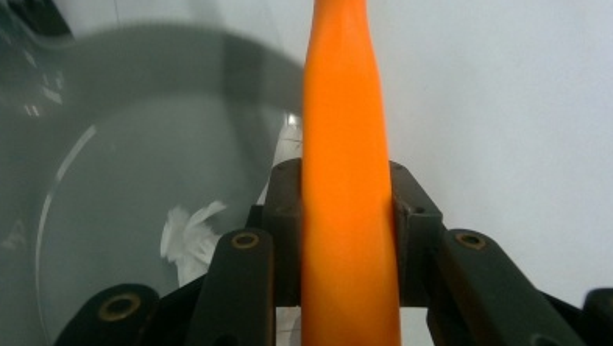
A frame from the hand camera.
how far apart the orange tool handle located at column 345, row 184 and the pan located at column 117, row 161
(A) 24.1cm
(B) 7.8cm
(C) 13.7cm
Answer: C
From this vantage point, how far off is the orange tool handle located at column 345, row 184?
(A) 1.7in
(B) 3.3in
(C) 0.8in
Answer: B
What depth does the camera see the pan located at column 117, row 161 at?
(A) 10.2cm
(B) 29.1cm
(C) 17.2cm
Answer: C
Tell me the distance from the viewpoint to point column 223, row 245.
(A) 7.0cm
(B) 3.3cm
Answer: A
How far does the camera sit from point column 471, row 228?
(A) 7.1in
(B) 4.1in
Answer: A
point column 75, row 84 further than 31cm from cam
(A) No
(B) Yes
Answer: A
